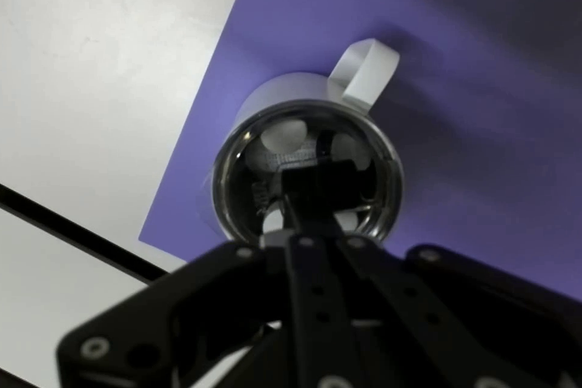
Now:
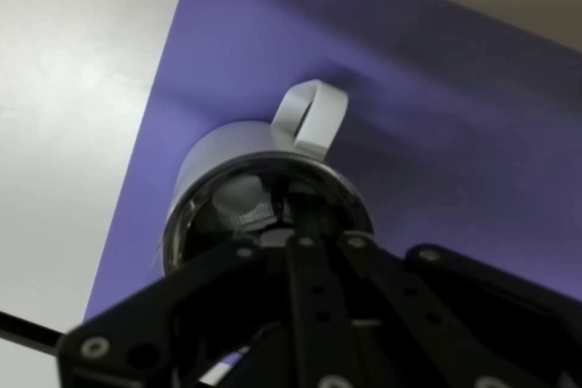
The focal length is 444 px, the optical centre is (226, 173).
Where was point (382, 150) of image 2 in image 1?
[432, 112]
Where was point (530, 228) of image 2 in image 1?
[568, 205]
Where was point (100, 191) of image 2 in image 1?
[166, 123]
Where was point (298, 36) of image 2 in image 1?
out of view
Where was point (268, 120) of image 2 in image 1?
[326, 74]
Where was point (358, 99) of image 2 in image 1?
[410, 62]
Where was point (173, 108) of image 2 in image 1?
[240, 53]
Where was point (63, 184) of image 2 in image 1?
[134, 114]
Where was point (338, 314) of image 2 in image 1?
on the gripper
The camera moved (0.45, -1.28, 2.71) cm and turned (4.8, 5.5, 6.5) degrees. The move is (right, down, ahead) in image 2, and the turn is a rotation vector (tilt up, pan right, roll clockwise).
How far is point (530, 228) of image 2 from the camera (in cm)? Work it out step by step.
In image 1: (568, 205)
Lens distortion: small
Corrected for the turn = (568, 205) rotated by (-4.8, -5.5, -6.5) degrees = (510, 205)
Shift in y = 205 − 228 = -23 px
Pixels from centre = 205 − 173 = 32 px
Depth = (focal length × move down − pixels from centre × move ahead) / shift = (444 × (-1.28) − 32 × 2.71) / (-23) = (-568.32 − 86.72) / (-23) = -655.04 / (-23) = 28.5 cm
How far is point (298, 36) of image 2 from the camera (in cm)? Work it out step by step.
In image 1: out of view, so can't triangulate
Depth ≈ 24.8 cm
